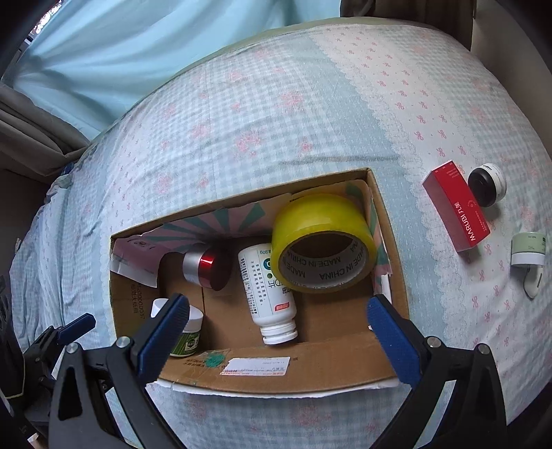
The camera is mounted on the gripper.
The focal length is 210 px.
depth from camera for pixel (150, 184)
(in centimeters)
34.2
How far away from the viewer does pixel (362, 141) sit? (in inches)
9.8
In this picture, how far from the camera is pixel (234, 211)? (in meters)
0.188
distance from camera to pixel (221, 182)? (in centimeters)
29.4
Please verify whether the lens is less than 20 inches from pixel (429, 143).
yes
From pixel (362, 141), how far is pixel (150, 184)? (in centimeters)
36.9
